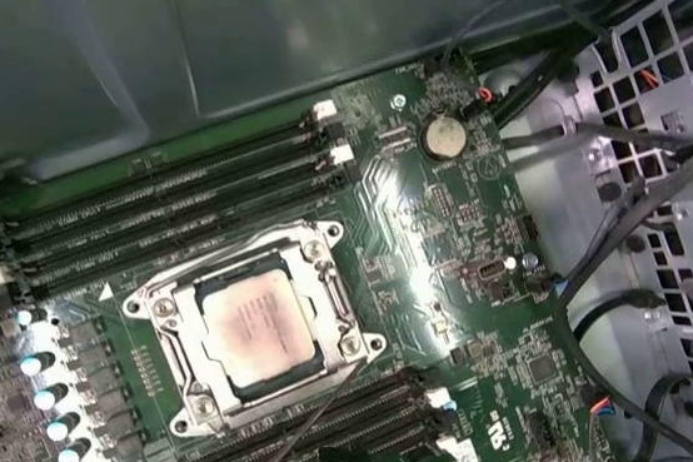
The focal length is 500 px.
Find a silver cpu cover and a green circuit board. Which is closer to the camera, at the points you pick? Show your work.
Silver cpu cover: pixel (253, 319), depth ≈ 21.5 cm
Green circuit board: pixel (428, 222), depth ≈ 23.7 cm
Comparison: 21.5 < 23.7
Closer to the camera: silver cpu cover
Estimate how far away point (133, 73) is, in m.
0.154
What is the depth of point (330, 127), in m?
0.213
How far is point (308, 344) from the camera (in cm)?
21.8
